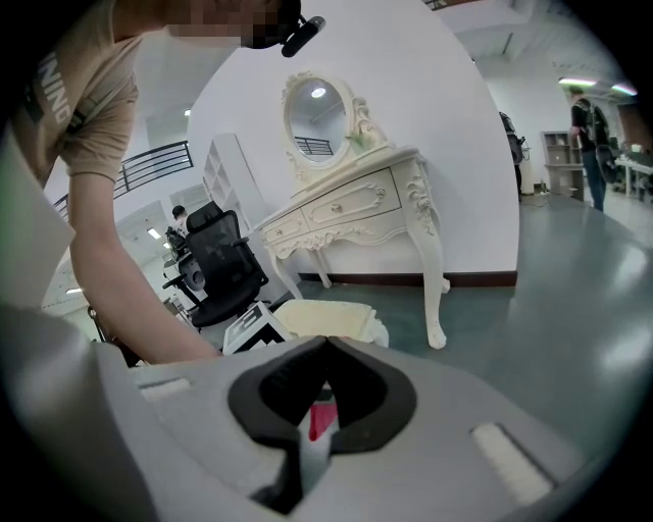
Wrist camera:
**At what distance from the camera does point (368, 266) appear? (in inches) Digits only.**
46.3

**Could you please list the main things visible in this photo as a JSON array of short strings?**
["white dressing table", "oval mirror", "black office chair", "cream padded stool", "white shelving unit", "black railing", "people", "black gripper jaws", "ceiling lights"]

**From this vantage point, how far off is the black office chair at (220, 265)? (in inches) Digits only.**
46.9

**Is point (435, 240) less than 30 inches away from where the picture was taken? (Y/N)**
Y

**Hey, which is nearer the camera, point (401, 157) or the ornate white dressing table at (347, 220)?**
point (401, 157)

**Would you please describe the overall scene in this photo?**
This is a wide-angle view of a bright indoor space with white walls and a shiny grey-green floor. An ornate white piece of furniture with drawers and an oval mirror stands against a wall, with a black office chair to its left. A person in a tan T-shirt leans in at the left, a black gripper is in the foreground, and other people are in the background.

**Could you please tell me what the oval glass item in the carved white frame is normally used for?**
Looking at one's reflection

